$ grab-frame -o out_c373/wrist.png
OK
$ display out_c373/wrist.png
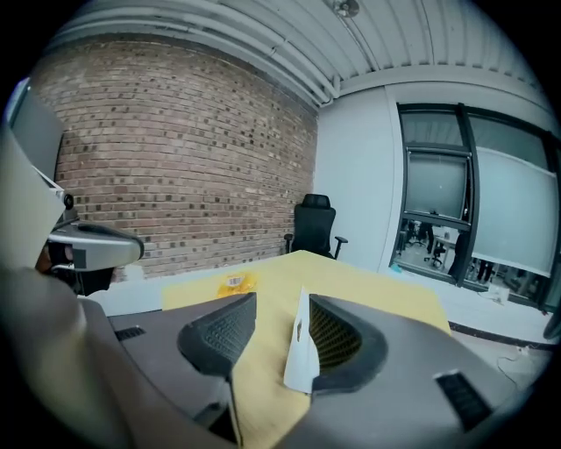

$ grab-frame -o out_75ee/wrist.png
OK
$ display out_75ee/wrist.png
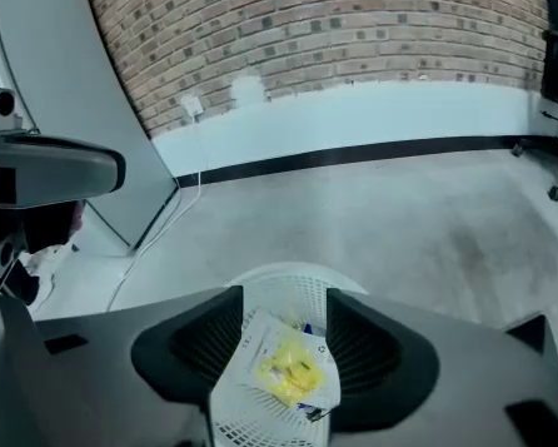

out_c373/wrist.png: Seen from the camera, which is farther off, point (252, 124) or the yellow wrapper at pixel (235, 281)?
point (252, 124)

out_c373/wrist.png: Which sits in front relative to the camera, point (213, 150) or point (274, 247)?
point (213, 150)

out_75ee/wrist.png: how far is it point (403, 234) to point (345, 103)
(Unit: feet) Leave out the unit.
1.9

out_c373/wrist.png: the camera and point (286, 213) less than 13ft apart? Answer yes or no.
yes

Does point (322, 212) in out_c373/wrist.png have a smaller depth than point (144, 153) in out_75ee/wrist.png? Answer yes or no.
no

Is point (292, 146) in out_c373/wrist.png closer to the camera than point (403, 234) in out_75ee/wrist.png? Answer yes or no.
no

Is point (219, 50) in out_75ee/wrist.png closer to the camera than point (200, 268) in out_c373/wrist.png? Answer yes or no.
yes

